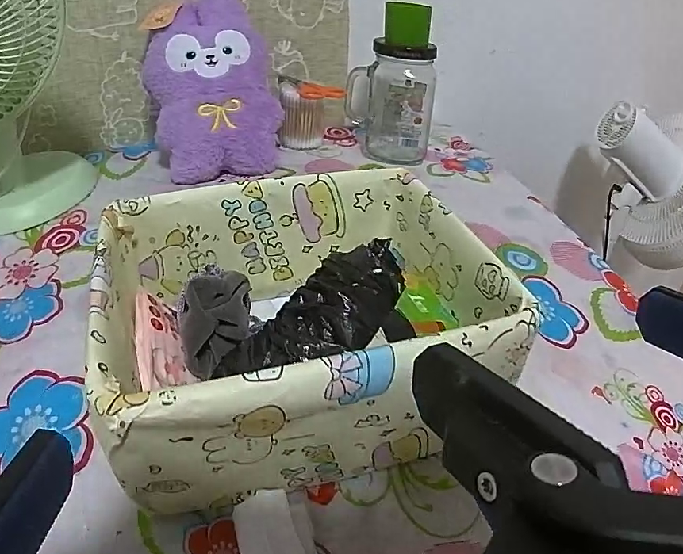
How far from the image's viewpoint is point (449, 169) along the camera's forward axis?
1.853 ft

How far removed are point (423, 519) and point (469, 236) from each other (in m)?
0.149

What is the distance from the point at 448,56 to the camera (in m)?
0.643

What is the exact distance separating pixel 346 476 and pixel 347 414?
0.062 m

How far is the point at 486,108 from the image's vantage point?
2.338ft

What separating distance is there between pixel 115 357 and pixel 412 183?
0.681ft

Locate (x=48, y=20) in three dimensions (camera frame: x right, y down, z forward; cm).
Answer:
(-23.2, -21.9, 30.9)

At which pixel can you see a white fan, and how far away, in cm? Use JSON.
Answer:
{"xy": [669, 178], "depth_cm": 64.5}

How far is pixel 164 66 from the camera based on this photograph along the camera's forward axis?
18.12 inches

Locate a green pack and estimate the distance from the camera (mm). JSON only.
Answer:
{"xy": [427, 313], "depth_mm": 266}

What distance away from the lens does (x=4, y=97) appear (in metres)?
0.320

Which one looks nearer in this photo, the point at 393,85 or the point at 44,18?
the point at 44,18

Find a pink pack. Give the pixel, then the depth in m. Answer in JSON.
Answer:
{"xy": [158, 345], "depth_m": 0.234}

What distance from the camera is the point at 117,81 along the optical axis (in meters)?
0.524

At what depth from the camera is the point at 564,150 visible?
0.809m

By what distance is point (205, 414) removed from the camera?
157mm

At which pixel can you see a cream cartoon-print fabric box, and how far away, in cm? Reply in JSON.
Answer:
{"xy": [265, 440], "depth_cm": 18.5}

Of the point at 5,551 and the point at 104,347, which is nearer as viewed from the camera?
the point at 5,551

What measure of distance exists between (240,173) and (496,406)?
46.5cm

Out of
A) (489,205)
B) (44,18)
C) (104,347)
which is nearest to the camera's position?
(104,347)

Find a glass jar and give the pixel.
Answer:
(400, 107)

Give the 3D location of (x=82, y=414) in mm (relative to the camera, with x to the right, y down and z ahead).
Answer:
(-153, 83, 254)

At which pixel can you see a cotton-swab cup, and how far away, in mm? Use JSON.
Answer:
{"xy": [305, 115], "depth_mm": 551}
